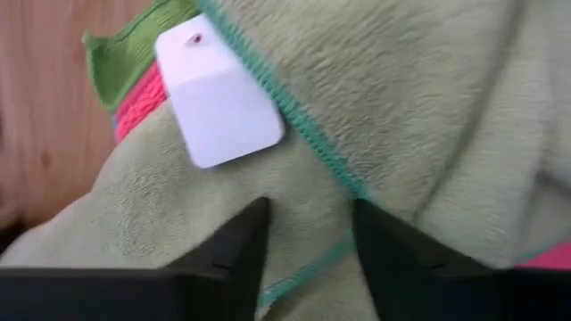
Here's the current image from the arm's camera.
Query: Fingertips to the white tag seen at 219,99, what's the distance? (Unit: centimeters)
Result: About 5.4 cm straight-line.
